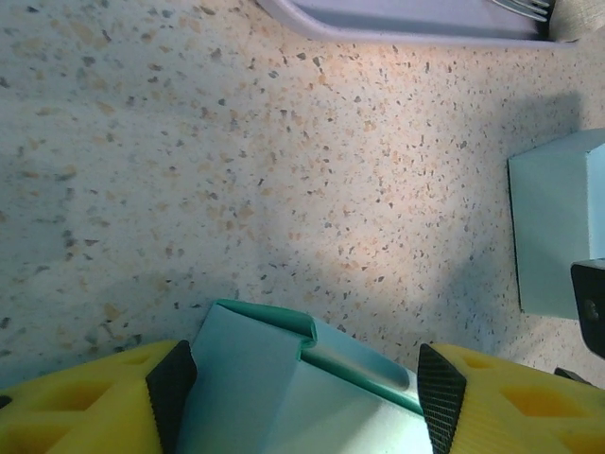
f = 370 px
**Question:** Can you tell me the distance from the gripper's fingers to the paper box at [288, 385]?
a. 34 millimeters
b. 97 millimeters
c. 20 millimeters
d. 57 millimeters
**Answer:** c

